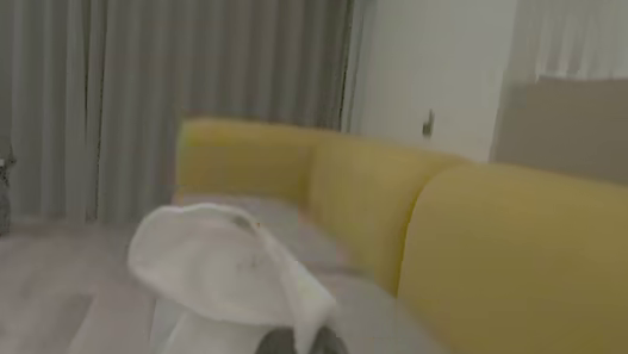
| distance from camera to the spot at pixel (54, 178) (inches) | 131.9 |
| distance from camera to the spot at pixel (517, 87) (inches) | 66.9 |
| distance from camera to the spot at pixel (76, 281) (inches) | 88.2 |
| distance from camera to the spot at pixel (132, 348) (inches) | 66.0 |
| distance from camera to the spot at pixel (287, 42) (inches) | 140.4 |
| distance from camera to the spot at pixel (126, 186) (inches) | 135.8 |
